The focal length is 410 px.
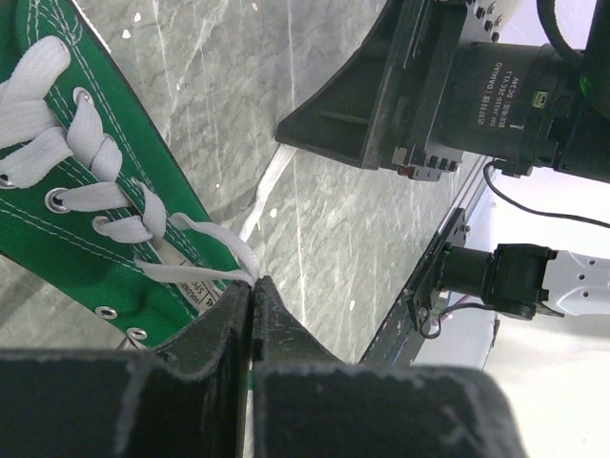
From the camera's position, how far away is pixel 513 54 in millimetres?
206

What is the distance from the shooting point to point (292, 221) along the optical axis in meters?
0.310

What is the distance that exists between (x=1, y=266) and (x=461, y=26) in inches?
9.09

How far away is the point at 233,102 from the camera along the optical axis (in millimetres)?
246

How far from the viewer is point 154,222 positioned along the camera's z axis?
140 millimetres

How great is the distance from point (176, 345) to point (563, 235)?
86.7 centimetres

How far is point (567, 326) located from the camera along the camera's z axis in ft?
3.497

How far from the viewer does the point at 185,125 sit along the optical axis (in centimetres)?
21.9

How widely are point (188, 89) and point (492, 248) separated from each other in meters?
0.790

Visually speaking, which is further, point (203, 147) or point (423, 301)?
point (423, 301)

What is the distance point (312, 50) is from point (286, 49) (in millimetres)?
31

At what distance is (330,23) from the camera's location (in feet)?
1.028

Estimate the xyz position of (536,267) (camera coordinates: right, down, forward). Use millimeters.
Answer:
(266, 45, 494)

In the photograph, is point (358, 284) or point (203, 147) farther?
point (358, 284)

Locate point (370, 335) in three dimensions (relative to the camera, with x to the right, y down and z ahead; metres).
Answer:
(0.070, 0.115, 0.452)

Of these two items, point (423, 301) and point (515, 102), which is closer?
point (515, 102)

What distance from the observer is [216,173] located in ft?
0.795

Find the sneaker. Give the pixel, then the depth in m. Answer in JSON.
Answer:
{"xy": [31, 224], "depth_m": 0.128}
